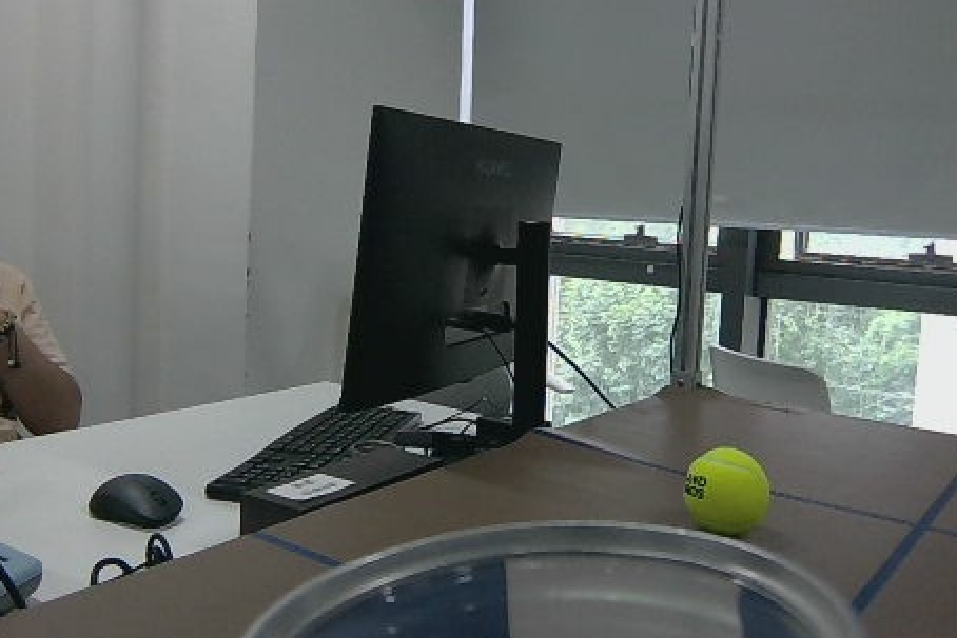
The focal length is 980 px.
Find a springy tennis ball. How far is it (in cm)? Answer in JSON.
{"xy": [726, 491], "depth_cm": 77.4}
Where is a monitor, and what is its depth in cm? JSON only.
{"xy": [460, 196], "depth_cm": 114.6}
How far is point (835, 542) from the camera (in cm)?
78.3
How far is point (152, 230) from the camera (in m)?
2.493
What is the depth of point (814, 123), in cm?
248.3
